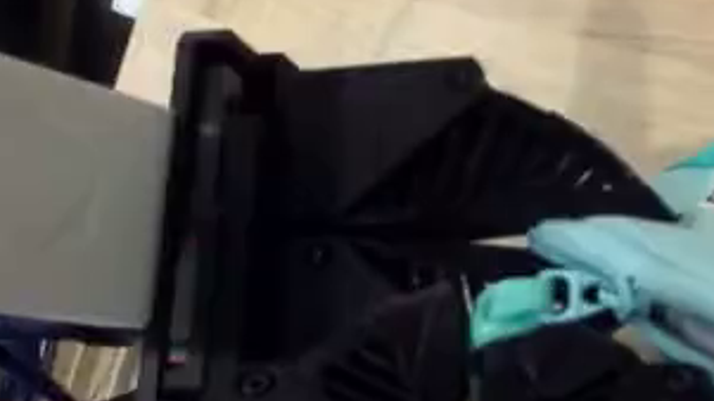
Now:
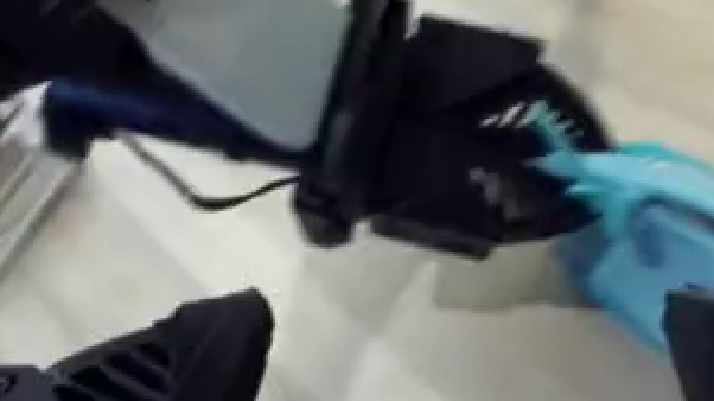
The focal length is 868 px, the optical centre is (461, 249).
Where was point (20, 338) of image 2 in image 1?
out of view
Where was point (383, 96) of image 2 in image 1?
[225, 218]
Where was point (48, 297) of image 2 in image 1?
out of view
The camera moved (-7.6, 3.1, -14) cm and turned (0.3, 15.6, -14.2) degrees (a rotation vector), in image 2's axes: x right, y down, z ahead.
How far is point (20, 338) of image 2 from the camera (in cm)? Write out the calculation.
Same point in image 1: out of view, so can't triangulate
Depth by eye ≈ 61.1 cm
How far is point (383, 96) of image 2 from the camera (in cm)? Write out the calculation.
Same point in image 1: (225, 218)
Lens distortion: small
Without the rotation = (225, 218) rotated by (-0.3, -15.6, 14.2) degrees = (-37, 124)
Disparity in x = -37 - 383 = -420 px
Pixels from centre = -37 - 461 = -498 px
Depth = (focal length · move right - pixels from centre · move ahead) / disparity = (868 · (-7.6) - (-498) · (-14)) / (-420) = (-6596.8 - 6972) / (-420) = -13568.8 / (-420) = 32.3 cm
